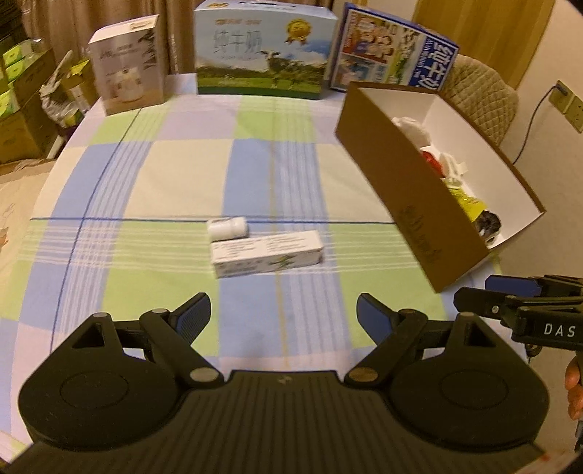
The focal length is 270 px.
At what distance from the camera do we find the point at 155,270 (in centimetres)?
29.7

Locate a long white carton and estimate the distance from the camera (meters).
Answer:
(267,252), 0.290 meters

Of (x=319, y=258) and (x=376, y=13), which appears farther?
(x=376, y=13)

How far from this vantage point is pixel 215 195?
0.37 meters

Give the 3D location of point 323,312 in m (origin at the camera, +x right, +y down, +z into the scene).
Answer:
(0.044, 0.092, 0.296)

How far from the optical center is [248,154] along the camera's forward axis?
42.4 centimetres

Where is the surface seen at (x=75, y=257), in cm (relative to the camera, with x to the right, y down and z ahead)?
(-28.0, 3.6, 28.5)

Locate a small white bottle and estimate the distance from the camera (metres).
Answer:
[227,228], 0.319 metres

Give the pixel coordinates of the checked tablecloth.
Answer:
[182, 182]

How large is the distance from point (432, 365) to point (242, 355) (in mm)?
236

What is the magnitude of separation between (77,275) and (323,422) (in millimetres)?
358

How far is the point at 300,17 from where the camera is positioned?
387 millimetres

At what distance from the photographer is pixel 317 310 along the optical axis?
297mm

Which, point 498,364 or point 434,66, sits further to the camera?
point 434,66

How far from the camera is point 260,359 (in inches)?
10.14

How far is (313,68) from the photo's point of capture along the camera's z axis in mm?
483

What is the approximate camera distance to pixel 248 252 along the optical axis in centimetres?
28.7

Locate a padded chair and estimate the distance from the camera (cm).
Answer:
(484, 102), 59.8 cm

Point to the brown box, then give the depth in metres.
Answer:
(408, 196), 0.339 metres

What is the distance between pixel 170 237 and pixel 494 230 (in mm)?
502

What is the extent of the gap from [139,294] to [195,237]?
10.1cm

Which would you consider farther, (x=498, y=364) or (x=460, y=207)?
(x=460, y=207)
